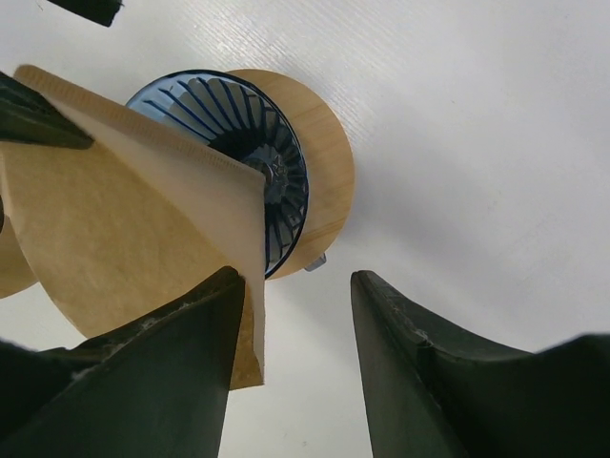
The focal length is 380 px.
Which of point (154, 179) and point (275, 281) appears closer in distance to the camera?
point (154, 179)

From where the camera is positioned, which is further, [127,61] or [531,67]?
[127,61]

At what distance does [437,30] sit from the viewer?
0.891 ft

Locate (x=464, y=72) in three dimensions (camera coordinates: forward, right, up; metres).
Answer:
(0.275, 0.120, 0.114)

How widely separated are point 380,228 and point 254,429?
0.735ft

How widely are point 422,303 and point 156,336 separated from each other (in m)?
0.271

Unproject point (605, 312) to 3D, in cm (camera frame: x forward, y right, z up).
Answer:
(29.3, 24.0, -6.8)

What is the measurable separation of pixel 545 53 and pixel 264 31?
0.207 m

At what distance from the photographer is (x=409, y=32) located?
0.274 metres

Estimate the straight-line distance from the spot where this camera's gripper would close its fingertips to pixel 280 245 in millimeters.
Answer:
20

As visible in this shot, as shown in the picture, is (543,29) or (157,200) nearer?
(157,200)

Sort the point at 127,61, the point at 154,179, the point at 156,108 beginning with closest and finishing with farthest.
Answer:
1. the point at 154,179
2. the point at 156,108
3. the point at 127,61

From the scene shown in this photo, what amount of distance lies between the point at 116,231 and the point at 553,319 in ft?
1.060

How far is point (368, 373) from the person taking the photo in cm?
11.2

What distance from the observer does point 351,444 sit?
34.1 cm

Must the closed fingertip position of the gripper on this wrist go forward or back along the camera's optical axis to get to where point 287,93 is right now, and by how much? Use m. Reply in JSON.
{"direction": "forward", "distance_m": 0.053}

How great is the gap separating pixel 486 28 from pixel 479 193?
0.119 m

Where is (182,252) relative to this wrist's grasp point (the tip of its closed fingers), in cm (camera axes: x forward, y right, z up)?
(0.3, -4.6, 0.8)

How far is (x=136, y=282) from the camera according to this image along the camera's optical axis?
0.490 feet

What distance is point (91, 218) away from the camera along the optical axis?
14.3 cm

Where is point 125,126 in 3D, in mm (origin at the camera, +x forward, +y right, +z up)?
(130, -62, 35)

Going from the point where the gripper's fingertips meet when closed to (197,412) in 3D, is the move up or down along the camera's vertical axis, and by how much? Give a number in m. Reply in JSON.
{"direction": "down", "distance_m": 0.025}

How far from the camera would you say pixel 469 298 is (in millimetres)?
304

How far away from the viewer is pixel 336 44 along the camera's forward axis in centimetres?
28.2

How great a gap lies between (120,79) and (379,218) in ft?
0.791

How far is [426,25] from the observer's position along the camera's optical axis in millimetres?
272

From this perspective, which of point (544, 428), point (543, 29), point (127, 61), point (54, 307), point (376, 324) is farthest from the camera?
point (54, 307)
